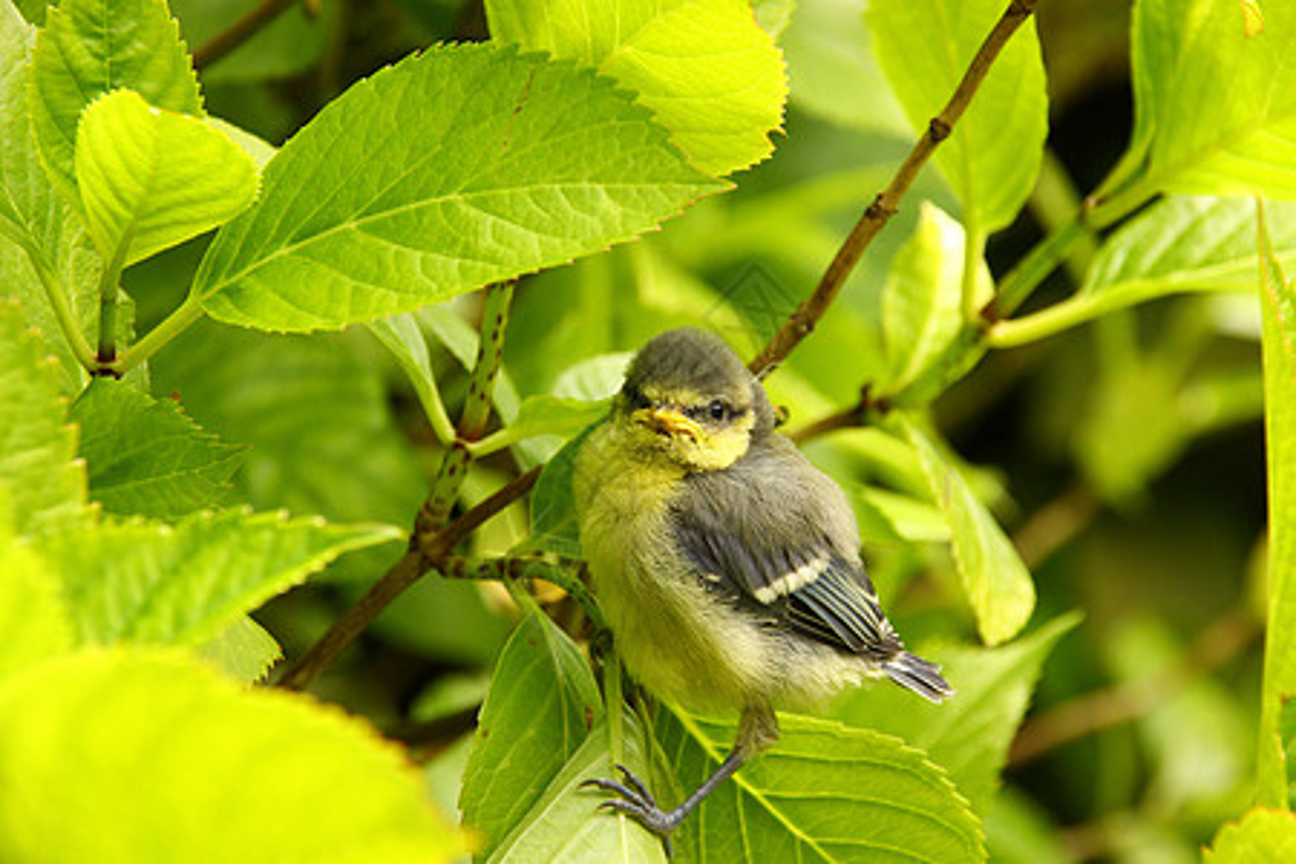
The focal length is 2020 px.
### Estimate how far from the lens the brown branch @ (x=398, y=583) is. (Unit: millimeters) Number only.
368

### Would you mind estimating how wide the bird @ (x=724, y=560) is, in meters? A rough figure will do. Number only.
0.05

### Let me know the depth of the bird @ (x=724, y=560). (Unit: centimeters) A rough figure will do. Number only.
40

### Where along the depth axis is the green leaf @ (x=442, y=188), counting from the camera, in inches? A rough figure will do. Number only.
13

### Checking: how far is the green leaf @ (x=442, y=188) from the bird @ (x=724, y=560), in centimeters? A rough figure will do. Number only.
11

